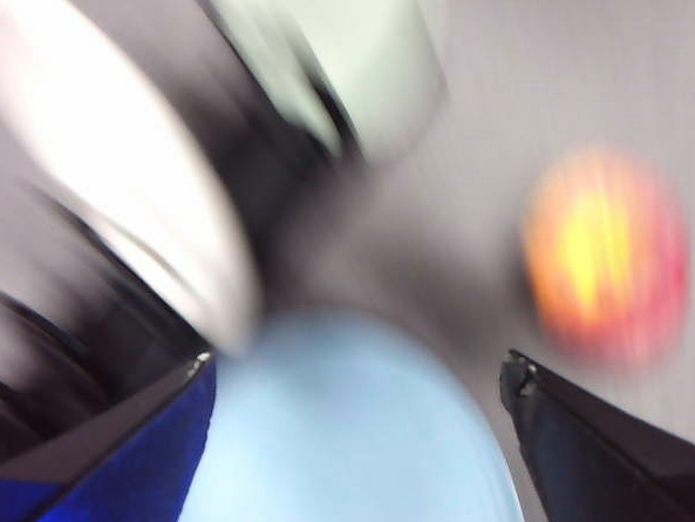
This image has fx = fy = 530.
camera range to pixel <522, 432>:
89 mm
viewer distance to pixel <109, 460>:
69 mm
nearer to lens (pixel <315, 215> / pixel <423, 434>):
pixel <423, 434>
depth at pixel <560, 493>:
75 mm
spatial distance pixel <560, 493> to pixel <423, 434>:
215 mm
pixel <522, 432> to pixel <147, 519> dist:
59 mm
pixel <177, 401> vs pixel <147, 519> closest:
pixel <147, 519>
